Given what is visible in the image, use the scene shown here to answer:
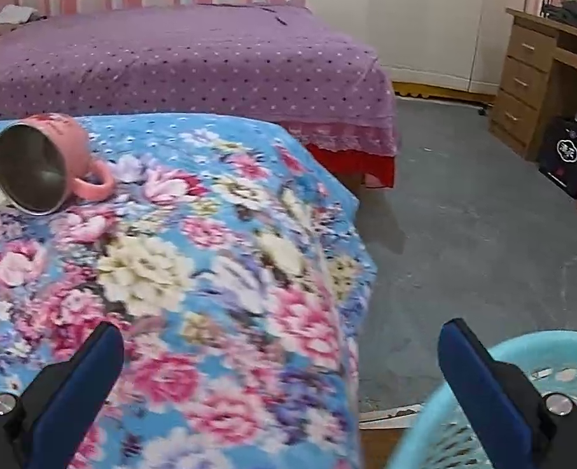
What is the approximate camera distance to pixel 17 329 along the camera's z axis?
18.5 centimetres

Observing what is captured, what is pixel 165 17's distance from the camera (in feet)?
4.715

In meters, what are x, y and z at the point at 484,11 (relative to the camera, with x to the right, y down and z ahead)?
(1.321, -1.450, 2.061)

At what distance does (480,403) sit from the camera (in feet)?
0.272

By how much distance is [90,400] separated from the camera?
0.084m

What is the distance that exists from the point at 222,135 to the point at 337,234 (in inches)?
5.83

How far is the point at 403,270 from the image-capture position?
1.022 meters

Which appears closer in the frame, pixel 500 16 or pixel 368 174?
pixel 368 174

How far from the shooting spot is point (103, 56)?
2.819ft

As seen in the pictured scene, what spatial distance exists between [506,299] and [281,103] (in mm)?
791

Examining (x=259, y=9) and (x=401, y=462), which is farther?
(x=259, y=9)

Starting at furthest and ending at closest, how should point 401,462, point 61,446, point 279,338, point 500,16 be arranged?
point 500,16 > point 279,338 > point 401,462 > point 61,446

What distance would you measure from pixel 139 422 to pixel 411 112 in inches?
89.40

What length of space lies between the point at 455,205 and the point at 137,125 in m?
1.198

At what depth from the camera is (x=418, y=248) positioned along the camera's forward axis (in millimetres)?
1105

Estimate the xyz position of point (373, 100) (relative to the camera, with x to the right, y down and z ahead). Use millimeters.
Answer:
(218, -340, 946)

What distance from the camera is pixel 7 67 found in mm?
808

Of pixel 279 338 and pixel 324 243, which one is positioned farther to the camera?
pixel 324 243

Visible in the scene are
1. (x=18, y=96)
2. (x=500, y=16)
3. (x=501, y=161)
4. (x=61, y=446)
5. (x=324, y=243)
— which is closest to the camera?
(x=61, y=446)

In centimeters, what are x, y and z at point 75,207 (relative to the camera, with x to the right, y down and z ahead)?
(-17.0, -1.9, 28.0)

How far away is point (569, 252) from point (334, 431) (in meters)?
1.354

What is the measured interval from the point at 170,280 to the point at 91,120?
27.7cm

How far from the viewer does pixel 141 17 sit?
151.0 centimetres
